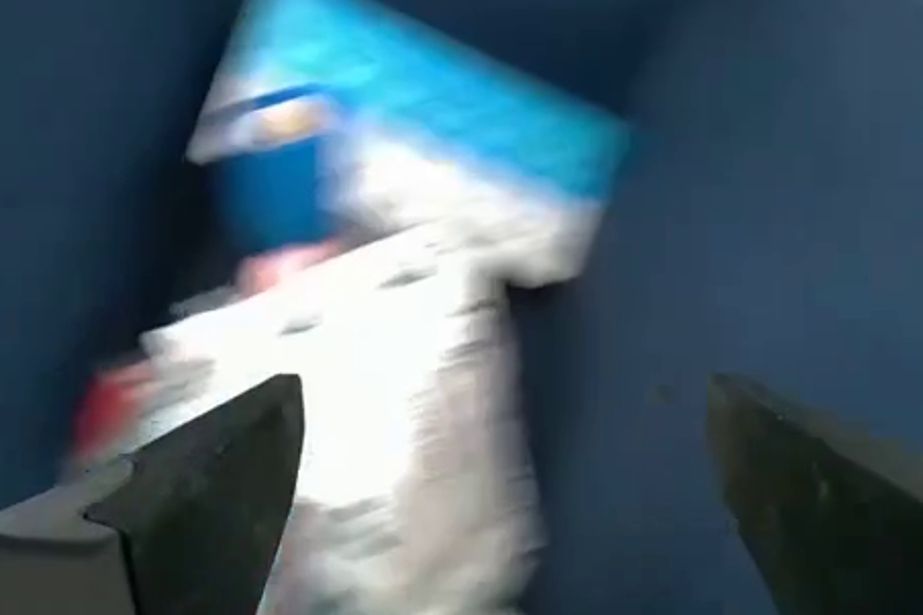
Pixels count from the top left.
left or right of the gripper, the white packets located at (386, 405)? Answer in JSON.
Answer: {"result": "left"}
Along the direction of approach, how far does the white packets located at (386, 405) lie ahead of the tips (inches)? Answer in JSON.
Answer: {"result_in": 4.1}
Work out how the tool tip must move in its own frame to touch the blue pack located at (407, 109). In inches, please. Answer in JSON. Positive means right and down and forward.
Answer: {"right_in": -1.2, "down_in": -1.1, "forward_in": 9.3}
